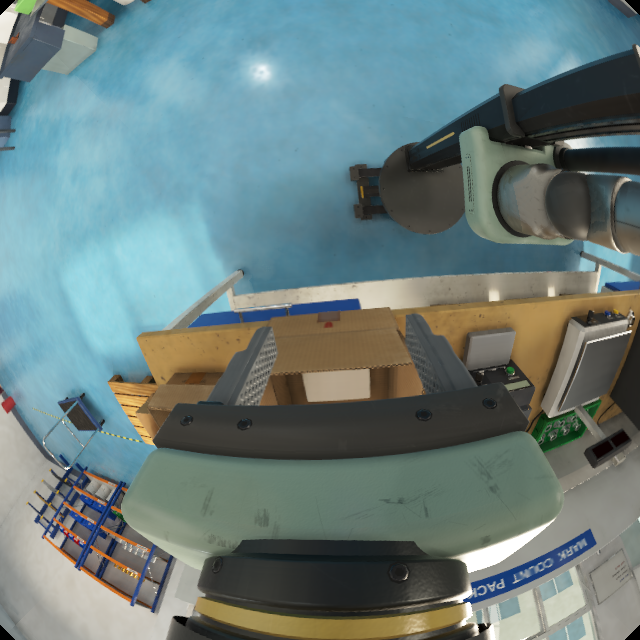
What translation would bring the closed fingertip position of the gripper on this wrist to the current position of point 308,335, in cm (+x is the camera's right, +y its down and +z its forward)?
(-3.3, 2.0, 33.2)

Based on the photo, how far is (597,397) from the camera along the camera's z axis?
534mm

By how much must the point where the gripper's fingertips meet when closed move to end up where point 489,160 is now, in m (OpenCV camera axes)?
(0.317, -0.318, 0.215)

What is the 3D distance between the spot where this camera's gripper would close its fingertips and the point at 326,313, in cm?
41.2

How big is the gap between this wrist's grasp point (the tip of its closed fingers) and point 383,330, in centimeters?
32.7

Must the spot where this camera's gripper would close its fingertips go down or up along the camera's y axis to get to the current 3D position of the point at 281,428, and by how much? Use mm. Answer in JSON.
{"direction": "down", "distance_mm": 21}

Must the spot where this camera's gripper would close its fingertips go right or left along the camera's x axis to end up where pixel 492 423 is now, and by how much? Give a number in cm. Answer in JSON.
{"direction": "right", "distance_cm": 3.4}

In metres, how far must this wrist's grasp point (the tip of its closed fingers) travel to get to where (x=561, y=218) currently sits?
0.395

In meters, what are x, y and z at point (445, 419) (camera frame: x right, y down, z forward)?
(0.033, 0.027, 0.062)

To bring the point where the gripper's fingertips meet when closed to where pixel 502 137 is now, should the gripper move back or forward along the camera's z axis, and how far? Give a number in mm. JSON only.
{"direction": "forward", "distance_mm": 176}

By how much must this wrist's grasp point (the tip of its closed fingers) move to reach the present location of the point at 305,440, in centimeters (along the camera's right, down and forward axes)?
(-1.6, 2.2, -9.9)

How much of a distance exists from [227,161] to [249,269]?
619 millimetres

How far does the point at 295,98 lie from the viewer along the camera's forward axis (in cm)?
102.0

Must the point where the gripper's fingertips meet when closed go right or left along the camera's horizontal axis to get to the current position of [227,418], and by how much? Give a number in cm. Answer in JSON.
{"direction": "left", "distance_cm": 4.0}

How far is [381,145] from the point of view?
3.634ft

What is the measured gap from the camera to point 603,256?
115.6cm

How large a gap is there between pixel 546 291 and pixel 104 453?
17.229ft

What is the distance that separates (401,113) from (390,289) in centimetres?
92.6

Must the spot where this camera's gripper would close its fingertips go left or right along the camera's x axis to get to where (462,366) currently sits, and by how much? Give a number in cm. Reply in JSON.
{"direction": "right", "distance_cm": 4.8}

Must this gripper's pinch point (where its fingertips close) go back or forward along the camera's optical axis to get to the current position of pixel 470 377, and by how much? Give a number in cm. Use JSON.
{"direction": "back", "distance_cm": 7.0}
